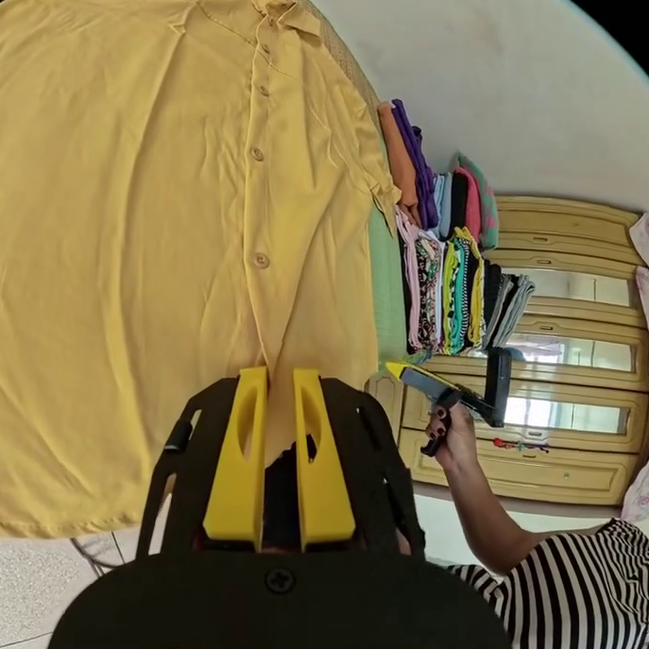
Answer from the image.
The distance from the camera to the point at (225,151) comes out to 20.9 centimetres.
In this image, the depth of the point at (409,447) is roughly 175.2 centimetres.
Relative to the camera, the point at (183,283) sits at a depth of 16.2 centimetres.
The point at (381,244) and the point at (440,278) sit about 32.5 centimetres from each other.
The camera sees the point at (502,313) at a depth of 120.5 centimetres.
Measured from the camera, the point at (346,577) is 3.9 centimetres away.
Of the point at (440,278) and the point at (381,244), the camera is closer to the point at (381,244).
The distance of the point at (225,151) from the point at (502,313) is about 139.8 centimetres.
